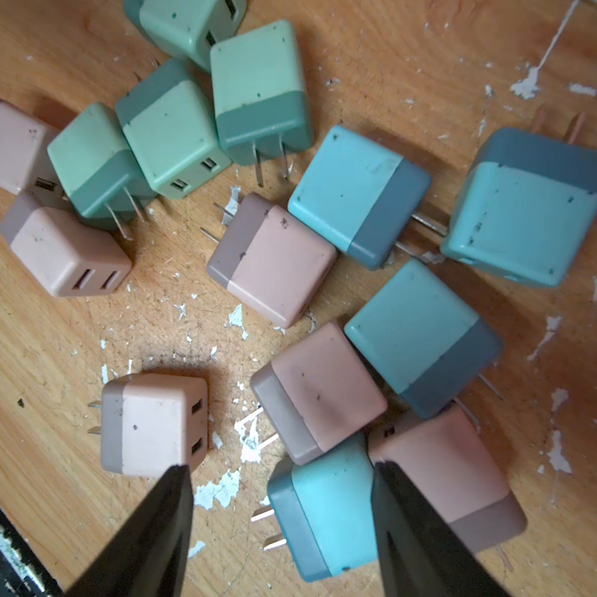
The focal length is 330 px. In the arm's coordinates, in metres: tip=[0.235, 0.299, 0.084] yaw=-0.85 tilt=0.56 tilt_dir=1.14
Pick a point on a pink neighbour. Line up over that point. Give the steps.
Pink neighbour: pixel (445, 470)
Where the gripper would land: (308, 428)
Gap right in the image ≈ 0.052 m
Gap up in the image ≈ -0.010 m
Image right, in the arm's axes = (cos(yaw), sin(yaw)) = (cos(-0.85), sin(-0.85)) = (0.660, -0.751)
Image up, in the arm's axes = (-sin(yaw), cos(yaw)) = (0.751, 0.660)
Move = gap right × image right + gap up × image up = 0.052 × (0.660, -0.751) + (-0.010) × (0.751, 0.660) = (0.027, -0.046) m
Goal = tip + move = (0.235, 0.299) + (0.027, -0.046) = (0.262, 0.253) m
Length of the move = √(0.027² + (-0.046)²) = 0.053 m
Already lined up (within 0.02 m)? 0.053 ≥ 0.02, so no
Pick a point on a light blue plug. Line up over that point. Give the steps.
Light blue plug: pixel (328, 517)
Where the gripper would land: (308, 428)
Gap right in the image ≈ 0.009 m
Gap up in the image ≈ -0.032 m
Image right, in the arm's axes = (cos(yaw), sin(yaw)) = (cos(-0.85), sin(-0.85)) = (0.660, -0.751)
Image up, in the arm's axes = (-sin(yaw), cos(yaw)) = (0.751, 0.660)
Move = gap right × image right + gap up × image up = 0.009 × (0.660, -0.751) + (-0.032) × (0.751, 0.660) = (-0.018, -0.028) m
Goal = tip + move = (0.235, 0.299) + (-0.018, -0.028) = (0.217, 0.271) m
Length of the move = √((-0.018)² + (-0.028)²) = 0.033 m
Already lined up (within 0.02 m)? 0.033 ≥ 0.02, so no
